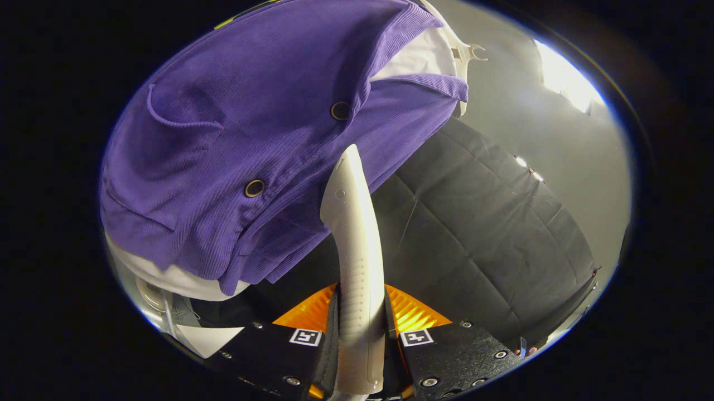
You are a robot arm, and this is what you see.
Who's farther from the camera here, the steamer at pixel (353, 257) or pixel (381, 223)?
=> pixel (381, 223)
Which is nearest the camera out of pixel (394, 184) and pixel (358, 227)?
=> pixel (358, 227)
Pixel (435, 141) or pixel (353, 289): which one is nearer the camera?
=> pixel (353, 289)
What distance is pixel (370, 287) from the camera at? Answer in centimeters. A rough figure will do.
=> 10 centimetres
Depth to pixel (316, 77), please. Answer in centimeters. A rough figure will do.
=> 9 centimetres
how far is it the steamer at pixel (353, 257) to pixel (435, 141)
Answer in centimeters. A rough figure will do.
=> 88 centimetres
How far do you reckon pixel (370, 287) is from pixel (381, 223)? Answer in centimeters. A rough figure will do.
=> 57 centimetres
